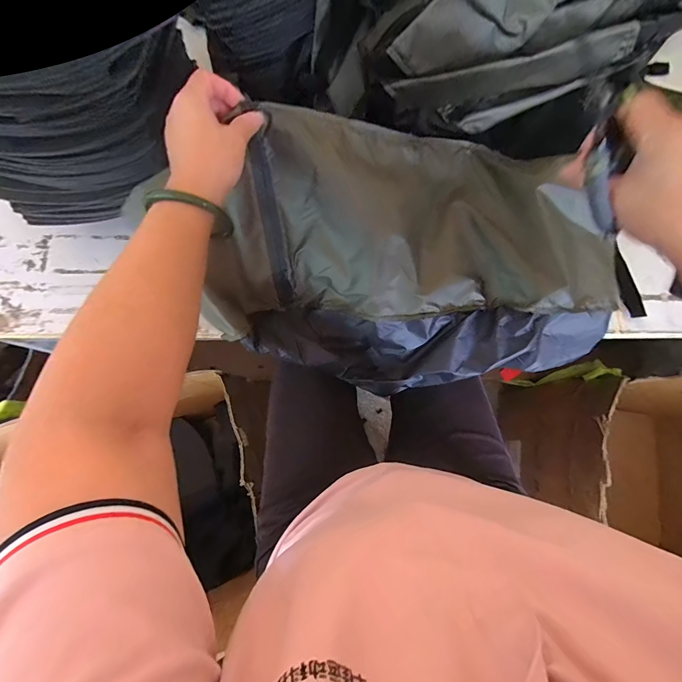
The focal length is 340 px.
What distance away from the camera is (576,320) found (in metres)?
0.451

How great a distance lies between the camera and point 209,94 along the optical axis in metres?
0.310

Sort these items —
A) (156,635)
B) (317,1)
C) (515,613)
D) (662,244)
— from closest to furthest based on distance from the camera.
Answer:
(156,635)
(515,613)
(662,244)
(317,1)

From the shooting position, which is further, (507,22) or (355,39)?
(355,39)

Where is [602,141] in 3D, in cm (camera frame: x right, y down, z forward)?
(19.7, -15.0, 25.8)

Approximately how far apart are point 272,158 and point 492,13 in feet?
0.901

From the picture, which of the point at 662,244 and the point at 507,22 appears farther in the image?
the point at 507,22

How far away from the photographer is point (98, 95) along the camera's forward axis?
0.319 metres

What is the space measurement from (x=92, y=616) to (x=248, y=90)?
1.985ft

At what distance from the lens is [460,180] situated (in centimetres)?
44.6

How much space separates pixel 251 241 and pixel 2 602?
34.9 cm

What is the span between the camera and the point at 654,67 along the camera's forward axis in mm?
580

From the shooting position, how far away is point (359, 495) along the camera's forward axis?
0.361m

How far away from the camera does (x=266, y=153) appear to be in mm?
368

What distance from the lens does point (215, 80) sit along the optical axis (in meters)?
0.315

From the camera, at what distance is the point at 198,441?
97.1 centimetres

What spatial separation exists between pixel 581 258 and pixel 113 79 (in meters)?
0.537

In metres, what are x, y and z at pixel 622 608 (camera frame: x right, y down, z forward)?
(0.152, 0.144, 0.184)

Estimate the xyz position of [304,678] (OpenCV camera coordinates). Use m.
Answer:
(-0.016, 0.144, 0.146)

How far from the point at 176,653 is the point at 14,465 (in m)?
0.125

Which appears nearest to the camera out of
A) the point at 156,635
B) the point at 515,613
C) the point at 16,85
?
the point at 156,635

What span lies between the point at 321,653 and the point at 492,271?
0.415 m
